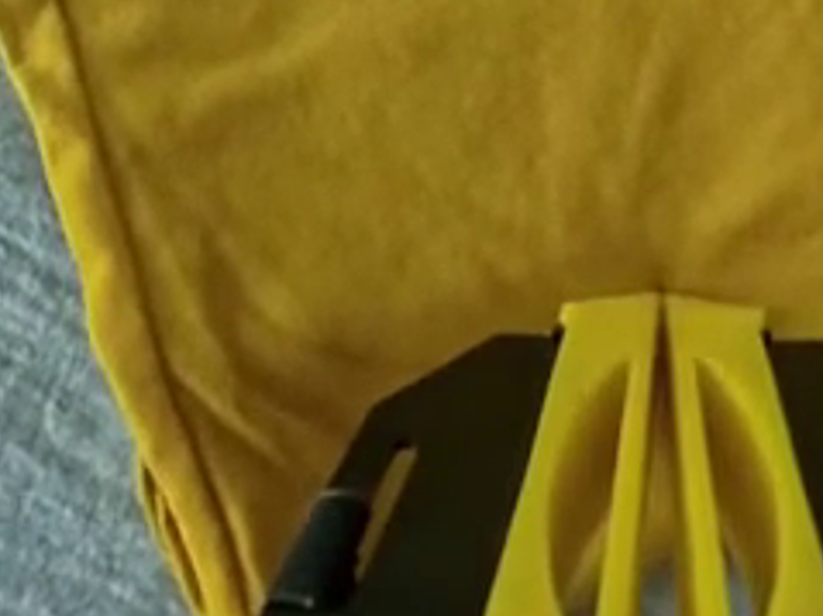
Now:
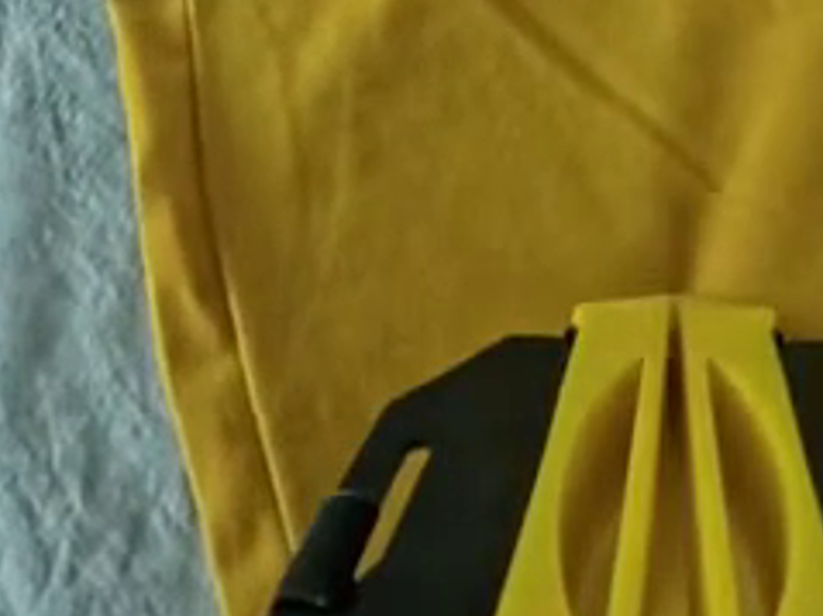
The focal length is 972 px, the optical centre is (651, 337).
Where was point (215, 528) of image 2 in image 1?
out of view
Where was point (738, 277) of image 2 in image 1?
out of view
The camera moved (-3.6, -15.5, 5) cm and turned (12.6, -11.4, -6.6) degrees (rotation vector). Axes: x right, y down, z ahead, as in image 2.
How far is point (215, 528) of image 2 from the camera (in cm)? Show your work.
In image 1: out of view, so can't triangulate
Depth ≈ 17.0 cm
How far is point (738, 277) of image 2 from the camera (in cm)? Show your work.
In image 1: out of view, so can't triangulate
Depth ≈ 17.6 cm
